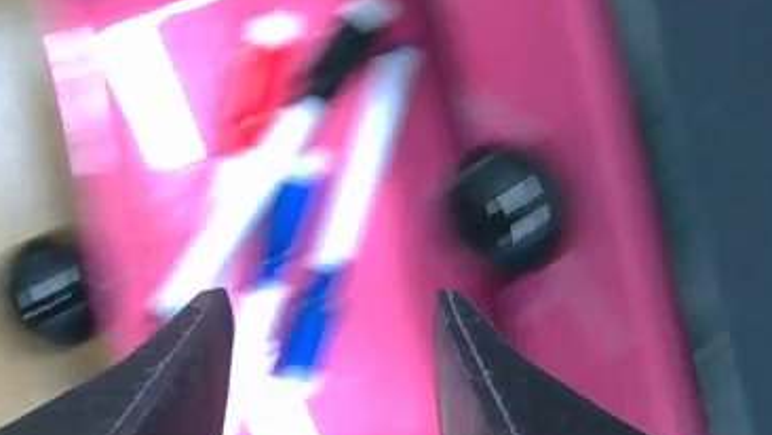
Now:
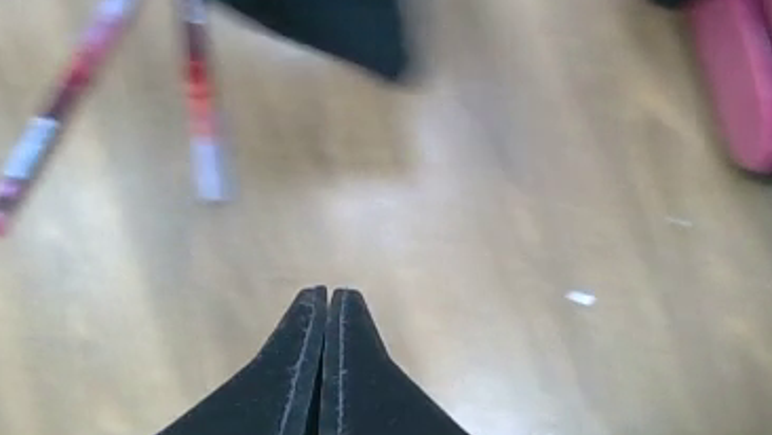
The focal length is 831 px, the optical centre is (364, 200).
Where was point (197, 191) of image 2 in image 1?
out of view
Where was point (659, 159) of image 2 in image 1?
hidden
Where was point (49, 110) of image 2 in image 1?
out of view
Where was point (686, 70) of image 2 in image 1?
hidden
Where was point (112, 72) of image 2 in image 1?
out of view
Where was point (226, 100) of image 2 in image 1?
out of view
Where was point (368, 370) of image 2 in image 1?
on the gripper
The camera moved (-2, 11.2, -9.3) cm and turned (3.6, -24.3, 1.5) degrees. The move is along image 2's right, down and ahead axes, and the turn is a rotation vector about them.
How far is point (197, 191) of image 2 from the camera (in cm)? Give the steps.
Same point in image 1: out of view, so can't triangulate
Estimated depth ≈ 38.3 cm
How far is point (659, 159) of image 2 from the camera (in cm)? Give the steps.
Same point in image 1: hidden, so can't triangulate
Estimated depth ≈ 38.2 cm
